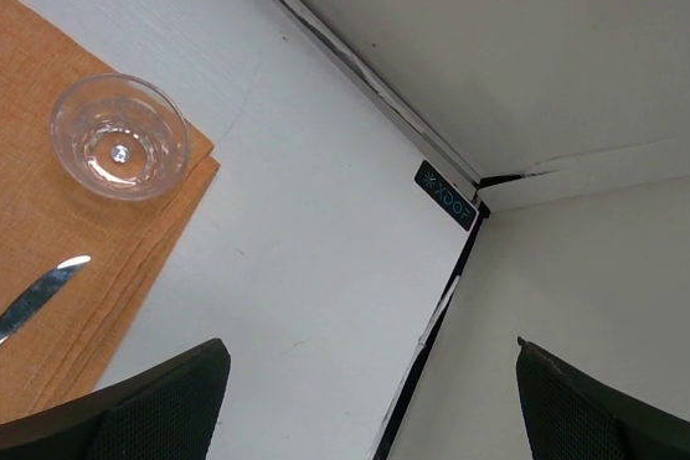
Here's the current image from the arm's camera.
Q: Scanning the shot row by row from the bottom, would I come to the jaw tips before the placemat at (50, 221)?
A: yes
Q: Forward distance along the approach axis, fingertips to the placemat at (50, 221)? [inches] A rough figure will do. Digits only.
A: 8
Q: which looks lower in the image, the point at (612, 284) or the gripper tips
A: the gripper tips
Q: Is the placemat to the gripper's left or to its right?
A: left
